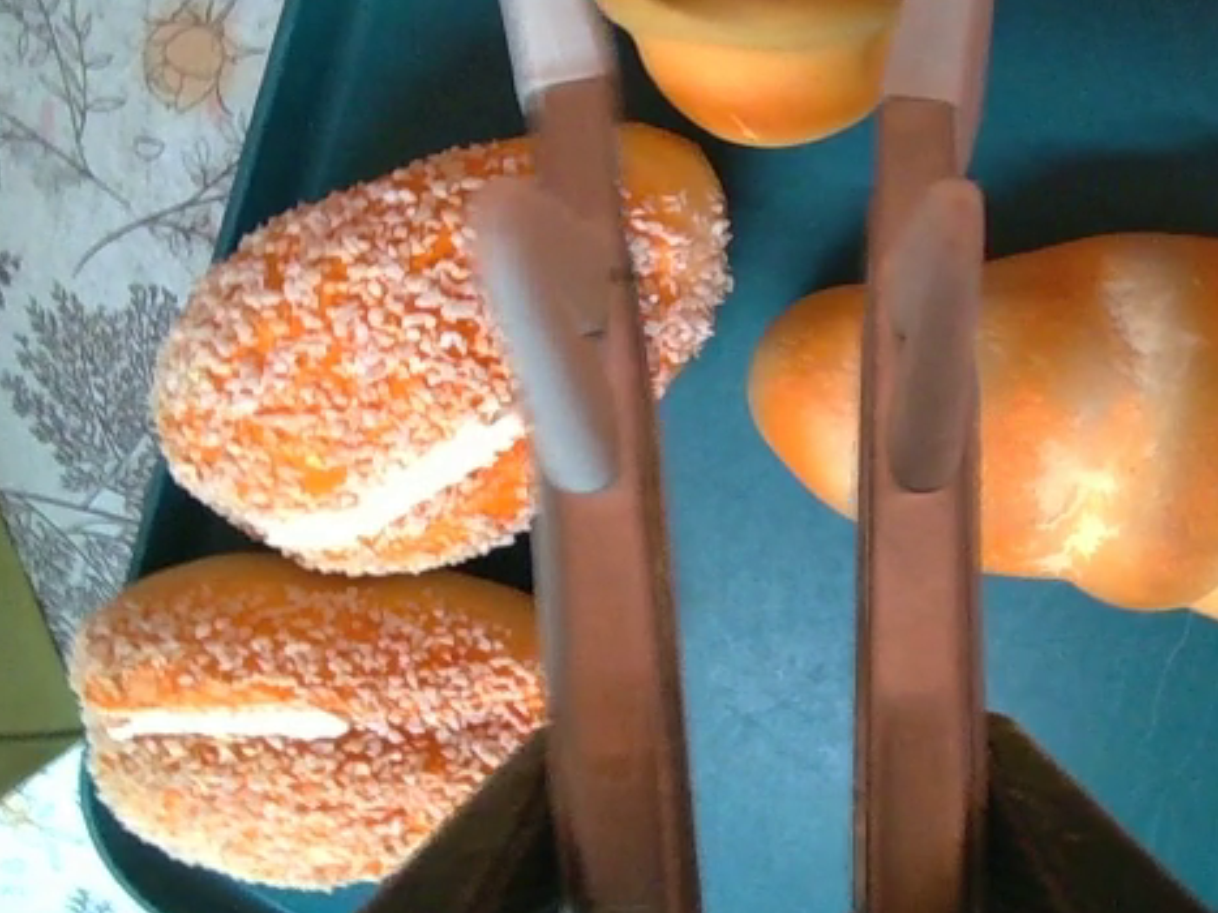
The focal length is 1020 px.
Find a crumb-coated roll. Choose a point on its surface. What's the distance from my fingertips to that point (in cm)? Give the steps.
Where the fingertips would meet: pixel (768, 769), depth ≈ 9.6 cm
Crumb-coated roll: pixel (288, 721), depth ≈ 16.9 cm
Forward = object depth - fingertip depth = 16.9 - 9.6 = 7.3 cm
Right of the fingertips ≈ -7.9 cm
Down from the fingertips ≈ 1.7 cm
Distance = sqrt(forward^2 + right^2 + down^2) = sqrt(7.3^2 + (-7.9)^2 + 1.7^2) = 10.9 cm
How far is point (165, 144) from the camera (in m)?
0.204
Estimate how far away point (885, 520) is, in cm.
7.6
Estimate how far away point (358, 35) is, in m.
0.184
